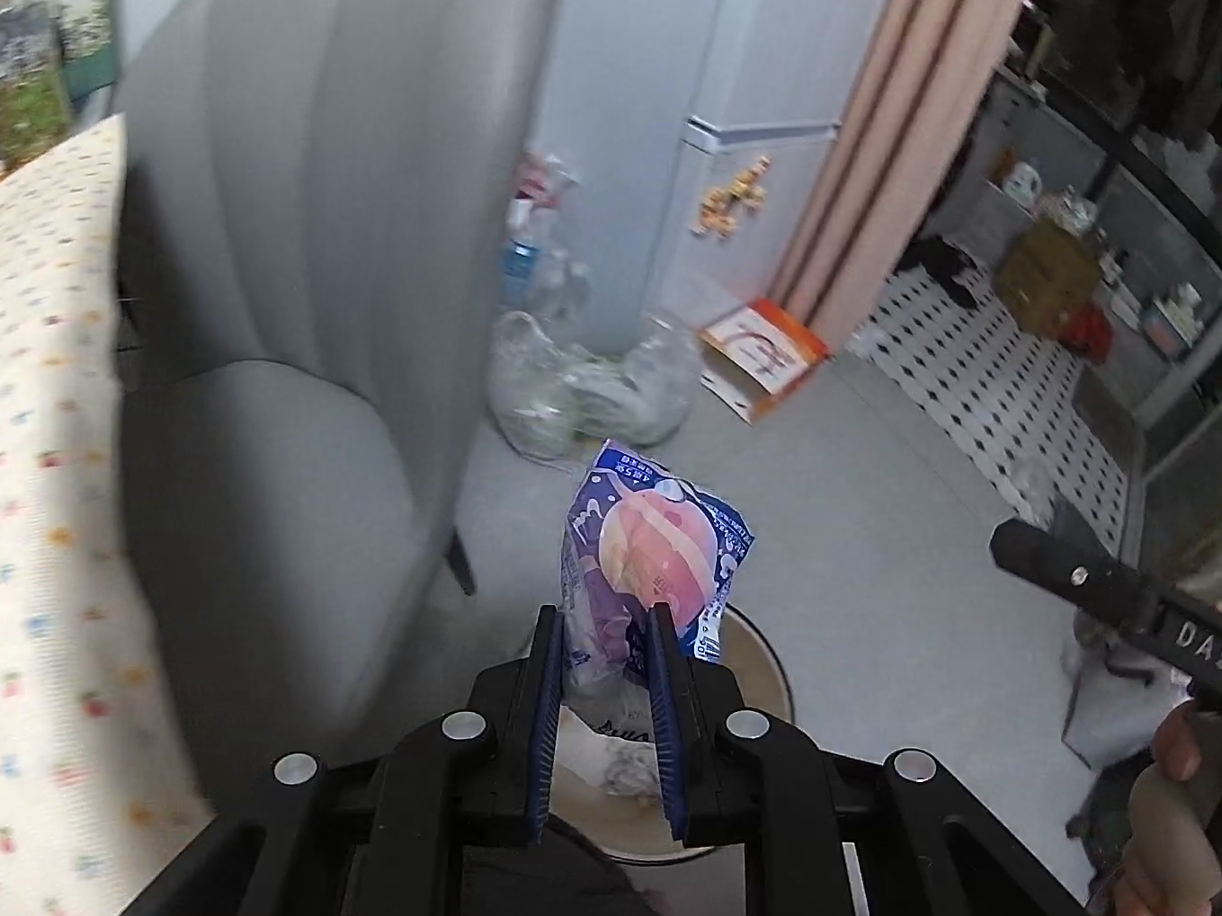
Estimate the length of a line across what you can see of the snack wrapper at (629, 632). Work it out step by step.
Physical size ≈ 6.8 cm
Edges: (600, 732), (675, 475)
Size in the image = √((675 − 600)² + (732 − 475)²) = 268 px
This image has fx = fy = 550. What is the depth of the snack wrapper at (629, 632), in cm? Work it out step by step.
Distance from the camera = focal length × physical size ÷ size in the image = 550 × 6.8 ÷ 268 = 14.0 cm
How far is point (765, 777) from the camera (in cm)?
6.4
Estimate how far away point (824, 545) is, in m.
1.015
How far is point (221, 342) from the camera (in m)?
0.476
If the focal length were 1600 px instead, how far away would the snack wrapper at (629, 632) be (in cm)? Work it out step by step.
Distance from the camera = focal length × physical size ÷ size in the image = 1600 × 6.8 ÷ 268 = 40.6 cm
